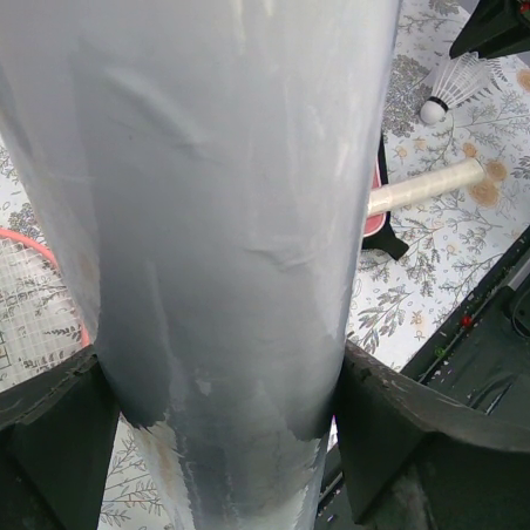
Of the white shuttlecock at [462, 75] and the tube at [191, 140], the lower depth value goes to the tube.
To grasp the white shuttlecock at [462, 75], the gripper must open about 0.04 m.
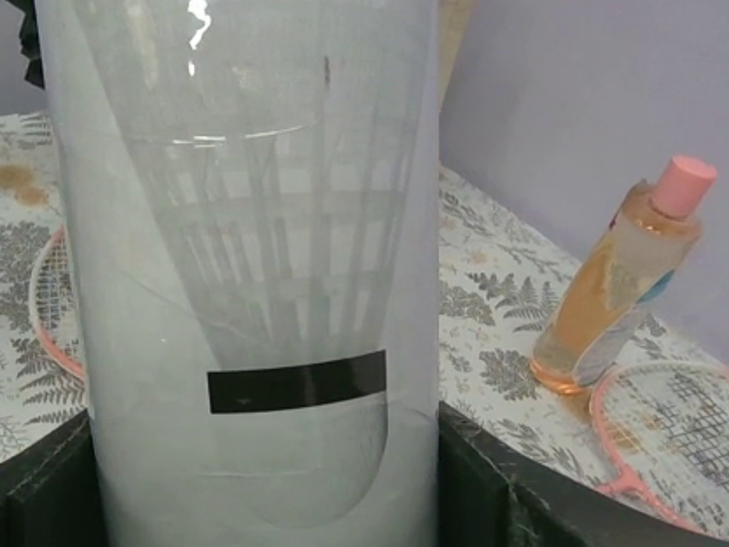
To grasp the orange bottle at [628, 270], the gripper must open about 0.05 m.
